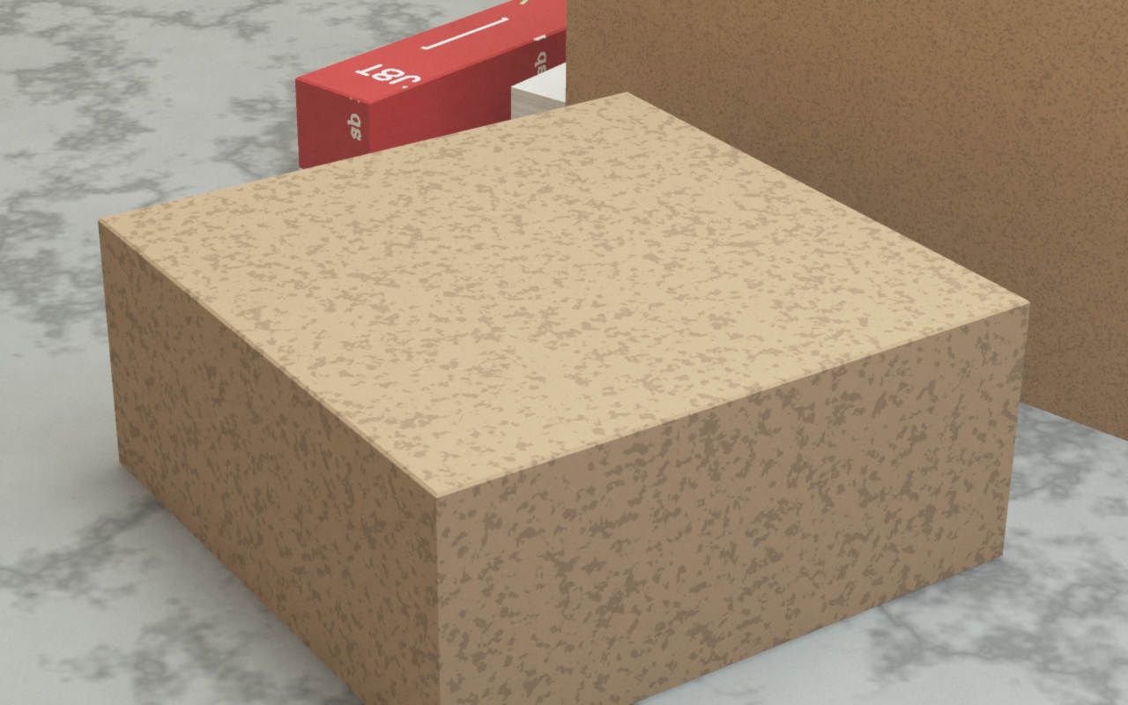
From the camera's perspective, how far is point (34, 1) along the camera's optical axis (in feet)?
3.676

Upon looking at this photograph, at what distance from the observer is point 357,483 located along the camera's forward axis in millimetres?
589

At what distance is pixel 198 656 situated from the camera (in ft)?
2.101

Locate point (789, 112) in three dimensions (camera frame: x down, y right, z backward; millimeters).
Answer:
(-81, 76, -795)

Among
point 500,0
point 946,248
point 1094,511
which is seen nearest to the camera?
point 1094,511

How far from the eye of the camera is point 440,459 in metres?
0.569

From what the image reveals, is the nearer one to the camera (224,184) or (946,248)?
(946,248)

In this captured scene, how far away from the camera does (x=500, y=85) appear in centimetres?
94.4

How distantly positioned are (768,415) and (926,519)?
0.078m

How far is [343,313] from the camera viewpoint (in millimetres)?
639

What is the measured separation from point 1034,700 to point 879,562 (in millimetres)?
59

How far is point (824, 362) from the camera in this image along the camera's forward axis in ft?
2.020

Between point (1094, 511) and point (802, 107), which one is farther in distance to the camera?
point (802, 107)

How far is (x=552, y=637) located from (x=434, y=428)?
0.061 m

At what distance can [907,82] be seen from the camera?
0.759 m

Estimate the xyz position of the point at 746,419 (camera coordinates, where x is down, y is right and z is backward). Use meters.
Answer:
(0.017, 0.047, -0.604)

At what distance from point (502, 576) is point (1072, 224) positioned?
0.832 feet
